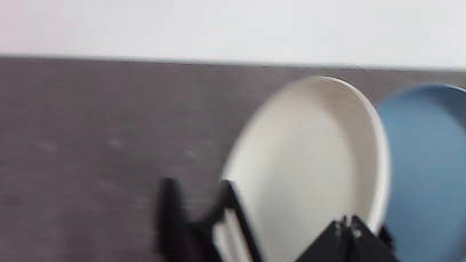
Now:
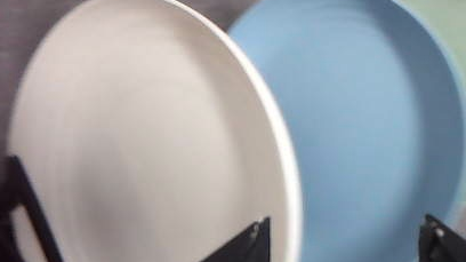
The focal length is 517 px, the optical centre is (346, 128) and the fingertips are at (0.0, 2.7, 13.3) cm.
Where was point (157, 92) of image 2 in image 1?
[313, 139]
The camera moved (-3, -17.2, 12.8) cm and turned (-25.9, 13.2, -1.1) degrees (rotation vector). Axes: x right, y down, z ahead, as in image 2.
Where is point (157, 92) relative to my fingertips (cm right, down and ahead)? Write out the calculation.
In image 1: (313, 139)
Lens distortion: small
Without the rotation = (313, 139) rotated by (25.9, -13.2, 1.1) degrees = (179, -118)
Disparity in y = -118 − 92 = -210 px
Pixels from centre = -118 − 128 = -246 px
Depth = (focal length × move down − pixels from centre × move ahead) / disparity = (517 × (-17.2) − (-246) × 12.8) / (-210) = (-8892.4 − (-3148.8)) / (-210) = -5743.6 / (-210) = 27.4 cm
Right of the camera = (x − centre x) × depth / focal length = (157 − 346) × 27.4 / 517 = -10.0 cm
Down from the camera = (y − centre y) × depth / focal length = (92 − 128) × 27.4 / 517 = -1.9 cm
Offset = (right, down, depth) − fingertips = (-10.0, -1.9, 27.4) − (0.0, 2.7, 13.3) = (-10.0, -4.6, 14.1) cm
Is that point where the fingertips would close? no
